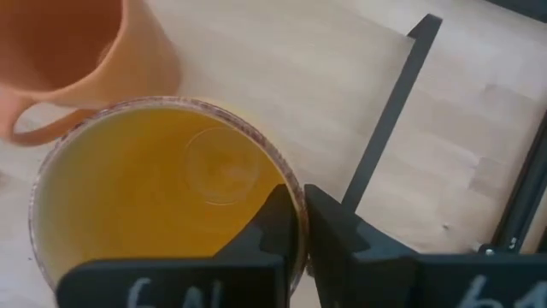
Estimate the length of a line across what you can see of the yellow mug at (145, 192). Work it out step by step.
True span ≈ 8.5 cm
Edge pixels: (33, 191), (303, 194)
Span in pixels = √((303 - 33)² + (194 - 191)²) = 270 px
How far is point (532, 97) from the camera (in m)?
0.361
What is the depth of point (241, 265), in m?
0.035
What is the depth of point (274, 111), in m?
0.225
